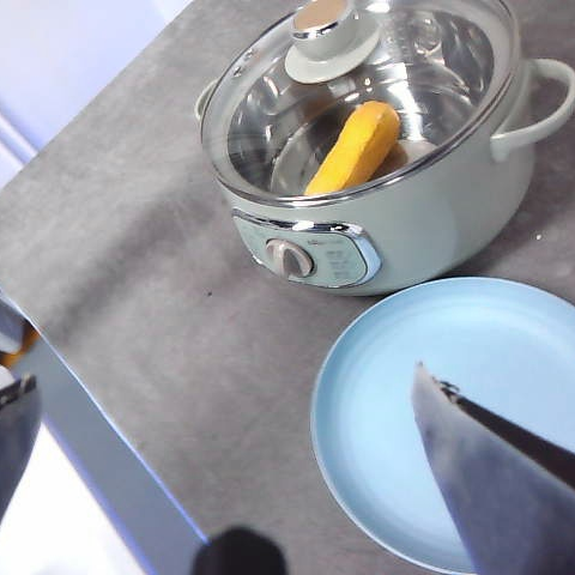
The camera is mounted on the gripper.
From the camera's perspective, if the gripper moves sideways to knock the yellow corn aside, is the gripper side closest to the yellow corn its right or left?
Right
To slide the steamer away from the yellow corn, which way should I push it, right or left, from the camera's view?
Right
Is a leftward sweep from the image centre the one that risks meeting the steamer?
No
